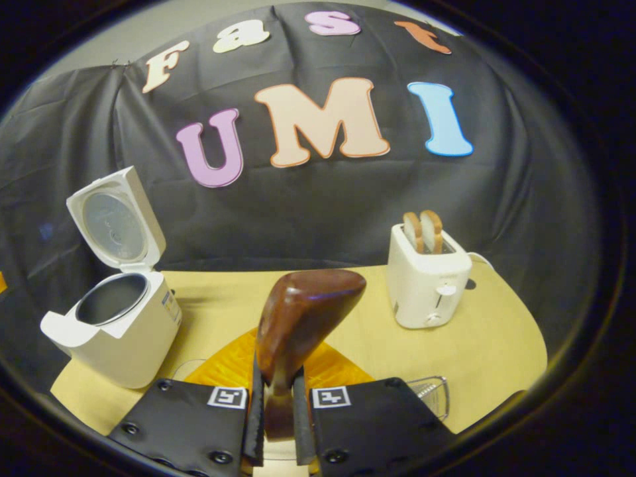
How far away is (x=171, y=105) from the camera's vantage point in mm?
543

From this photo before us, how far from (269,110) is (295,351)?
2.389ft

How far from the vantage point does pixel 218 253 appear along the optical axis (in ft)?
2.700

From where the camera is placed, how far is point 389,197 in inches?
26.68

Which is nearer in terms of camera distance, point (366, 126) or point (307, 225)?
point (366, 126)

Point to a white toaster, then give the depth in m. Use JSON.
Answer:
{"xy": [428, 281], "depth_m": 0.342}

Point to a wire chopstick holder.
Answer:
[432, 391]

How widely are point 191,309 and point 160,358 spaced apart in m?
0.230

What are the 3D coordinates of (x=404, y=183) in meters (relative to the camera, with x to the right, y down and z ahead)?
(0.294, -0.205, 0.651)

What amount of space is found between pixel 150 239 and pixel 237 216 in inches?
17.27

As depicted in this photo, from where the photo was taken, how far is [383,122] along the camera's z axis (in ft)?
1.871

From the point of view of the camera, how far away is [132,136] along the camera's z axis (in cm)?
54.8

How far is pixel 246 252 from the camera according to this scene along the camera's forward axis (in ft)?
2.674

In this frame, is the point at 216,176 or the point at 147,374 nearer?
the point at 147,374

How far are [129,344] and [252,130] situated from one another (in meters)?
0.734

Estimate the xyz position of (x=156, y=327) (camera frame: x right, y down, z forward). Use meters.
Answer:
(-0.293, 0.191, 0.279)

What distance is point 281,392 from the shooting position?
0.081 metres

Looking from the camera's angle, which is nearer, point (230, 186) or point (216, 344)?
point (216, 344)

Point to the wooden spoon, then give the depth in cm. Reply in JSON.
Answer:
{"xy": [300, 317], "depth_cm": 6.4}

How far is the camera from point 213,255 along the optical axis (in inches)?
32.62
